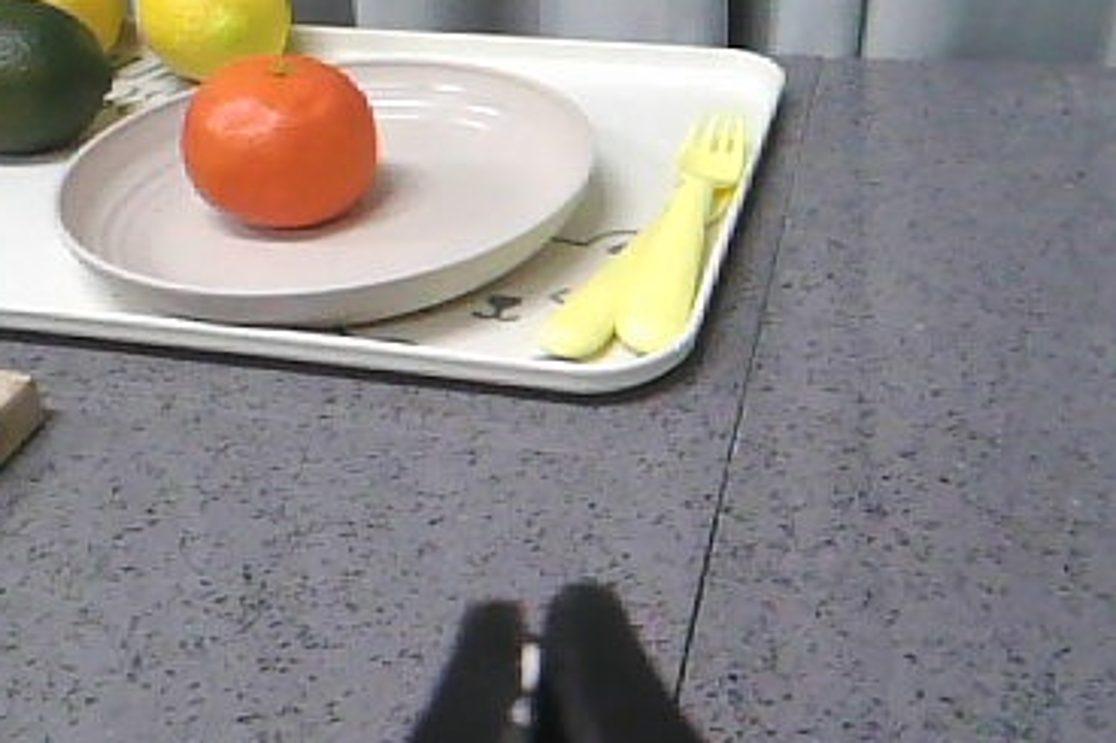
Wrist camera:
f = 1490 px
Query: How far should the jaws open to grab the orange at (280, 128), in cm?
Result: 6.9 centimeters.
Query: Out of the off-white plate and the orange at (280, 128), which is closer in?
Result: The orange.
